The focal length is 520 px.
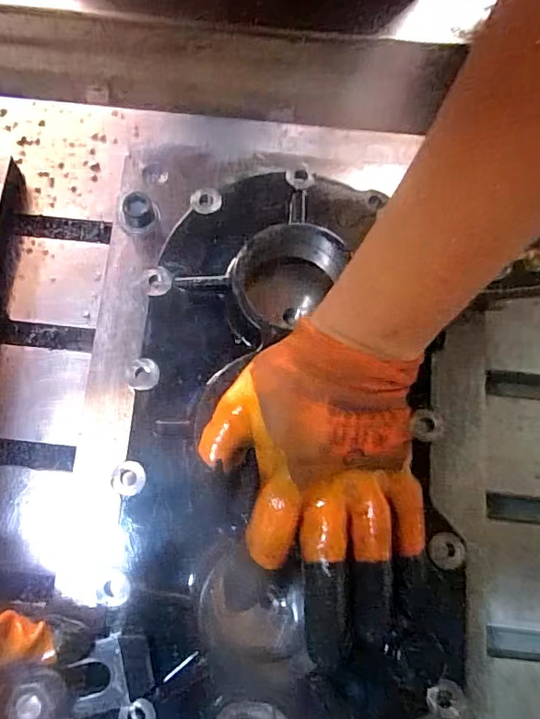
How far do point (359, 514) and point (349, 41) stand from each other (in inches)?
22.80

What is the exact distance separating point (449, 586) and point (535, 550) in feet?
0.438

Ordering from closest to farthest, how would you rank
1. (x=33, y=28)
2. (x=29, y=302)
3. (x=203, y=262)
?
(x=203, y=262) < (x=29, y=302) < (x=33, y=28)

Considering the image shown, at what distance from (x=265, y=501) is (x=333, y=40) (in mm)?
580

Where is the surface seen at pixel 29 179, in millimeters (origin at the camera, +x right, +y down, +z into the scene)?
(-213, -157, 459)

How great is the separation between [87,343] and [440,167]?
29.3cm

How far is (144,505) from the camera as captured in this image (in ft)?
1.058

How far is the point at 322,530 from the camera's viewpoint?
10.91 inches

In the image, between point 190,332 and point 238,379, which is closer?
point 238,379

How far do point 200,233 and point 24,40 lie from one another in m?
0.476

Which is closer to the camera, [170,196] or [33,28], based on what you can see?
[170,196]

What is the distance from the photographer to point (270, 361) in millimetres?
303

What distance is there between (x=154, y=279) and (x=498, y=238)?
22.1 centimetres

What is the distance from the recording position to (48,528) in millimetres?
426

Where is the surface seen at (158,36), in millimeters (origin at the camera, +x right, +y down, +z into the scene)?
(-137, -381, 658)

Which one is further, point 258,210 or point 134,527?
point 258,210

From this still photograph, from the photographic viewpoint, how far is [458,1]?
4.296 feet

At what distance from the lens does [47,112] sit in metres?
0.483

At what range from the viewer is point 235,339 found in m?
0.364

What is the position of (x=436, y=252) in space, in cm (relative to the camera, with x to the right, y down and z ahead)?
(7.7, -4.9, 26.6)

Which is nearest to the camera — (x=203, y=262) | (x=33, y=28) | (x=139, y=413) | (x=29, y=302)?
(x=139, y=413)

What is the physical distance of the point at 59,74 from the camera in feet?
2.337

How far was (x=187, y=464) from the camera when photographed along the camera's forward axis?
329 millimetres
